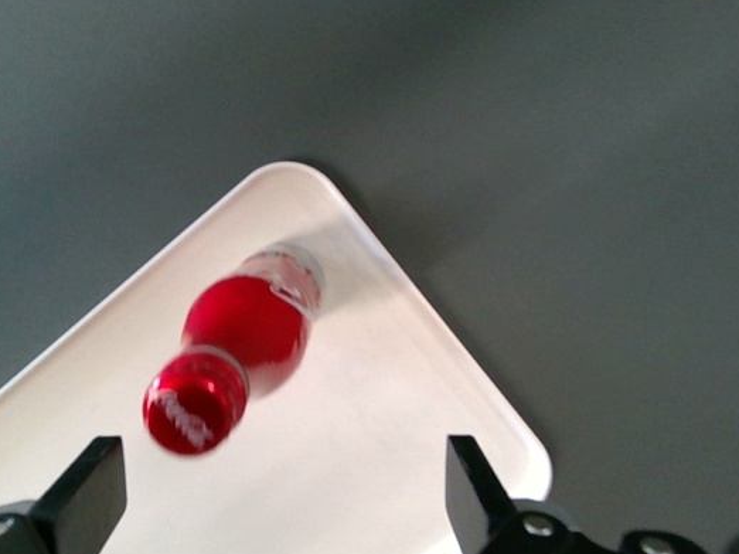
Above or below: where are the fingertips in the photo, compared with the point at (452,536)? above
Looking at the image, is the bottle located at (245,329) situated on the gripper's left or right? left
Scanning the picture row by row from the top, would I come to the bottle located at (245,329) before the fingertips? yes
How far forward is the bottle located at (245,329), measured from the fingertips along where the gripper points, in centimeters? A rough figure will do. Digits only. 6
